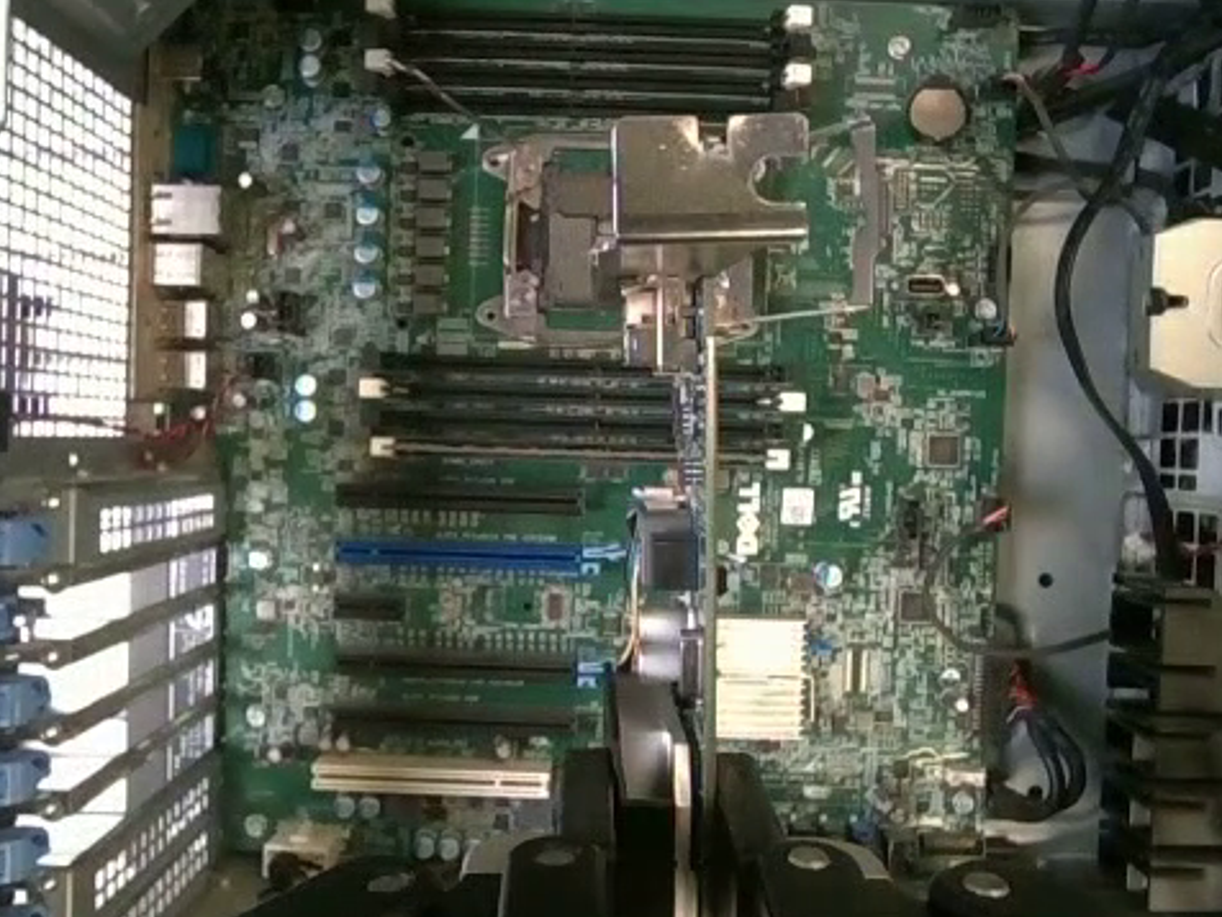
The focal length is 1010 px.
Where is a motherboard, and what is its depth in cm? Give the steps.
Pixel: (458, 389)
Edges: (214, 425), (999, 425)
Apparent size = 999 - 214 = 785 px
Physical size ≈ 28.8 cm
Depth = focal length × physical size / apparent size = 1010 × 28.8 / 785 = 37.1 cm
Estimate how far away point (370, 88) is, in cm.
36.6
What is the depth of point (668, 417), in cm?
36.5
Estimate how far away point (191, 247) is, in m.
0.342
